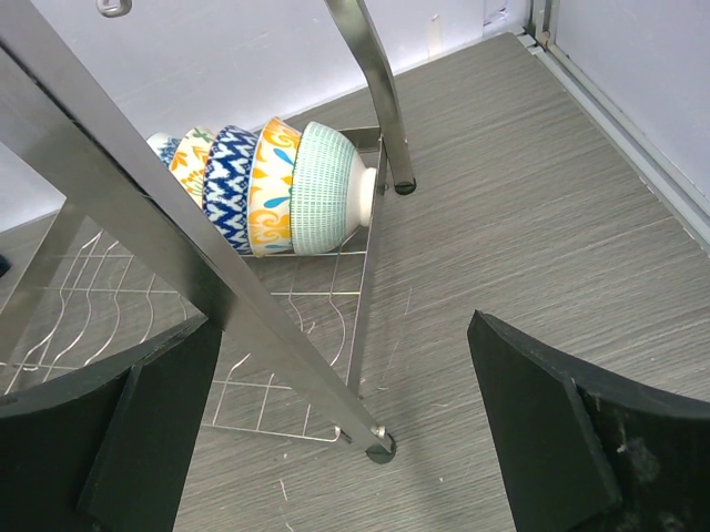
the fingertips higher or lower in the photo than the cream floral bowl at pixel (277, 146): Lower.
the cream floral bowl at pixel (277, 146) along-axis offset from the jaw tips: 20.4 centimeters.
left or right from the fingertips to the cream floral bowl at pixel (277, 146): Left.
